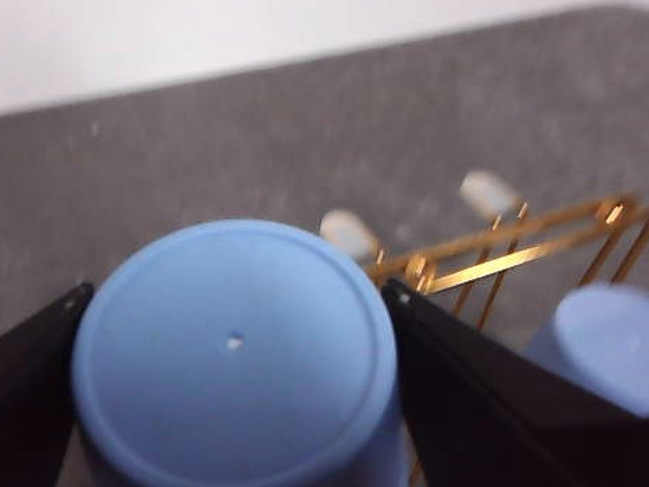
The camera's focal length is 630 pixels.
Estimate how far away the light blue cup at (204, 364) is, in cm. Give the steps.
Physical size ≈ 5.2 cm
Endpoints: (72, 364), (395, 364)
Size in the image = 395 - 72 = 323 px
Depth = focal length × physical size / size in the image = 630 × 5.2 / 323 = 10.1 cm
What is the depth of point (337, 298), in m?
0.107
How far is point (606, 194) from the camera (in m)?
0.539
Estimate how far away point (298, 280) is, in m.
0.110
